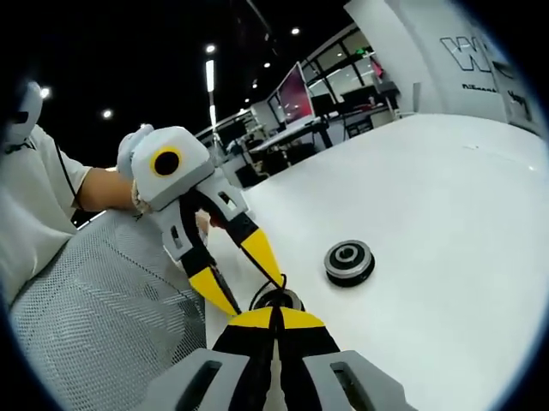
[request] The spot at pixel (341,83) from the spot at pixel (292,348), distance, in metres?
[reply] approximately 3.529 metres
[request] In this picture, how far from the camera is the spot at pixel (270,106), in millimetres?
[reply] approximately 4014 millimetres
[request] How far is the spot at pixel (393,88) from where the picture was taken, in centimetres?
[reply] approximately 128.5 centimetres
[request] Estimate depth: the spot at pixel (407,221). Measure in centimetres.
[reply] approximately 15.8 centimetres
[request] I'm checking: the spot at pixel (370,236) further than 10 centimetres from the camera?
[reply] yes
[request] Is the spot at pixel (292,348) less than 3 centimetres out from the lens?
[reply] no
